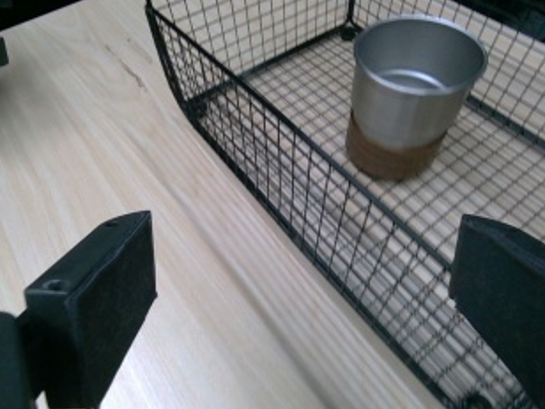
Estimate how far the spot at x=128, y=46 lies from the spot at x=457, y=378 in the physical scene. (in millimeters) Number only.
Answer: 416
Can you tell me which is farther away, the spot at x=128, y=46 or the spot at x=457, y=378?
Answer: spot at x=128, y=46
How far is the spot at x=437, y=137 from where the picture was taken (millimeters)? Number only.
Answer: 253
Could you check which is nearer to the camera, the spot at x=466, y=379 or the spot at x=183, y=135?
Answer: spot at x=466, y=379
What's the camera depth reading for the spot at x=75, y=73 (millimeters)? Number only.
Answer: 384
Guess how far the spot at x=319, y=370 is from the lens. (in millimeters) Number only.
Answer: 221
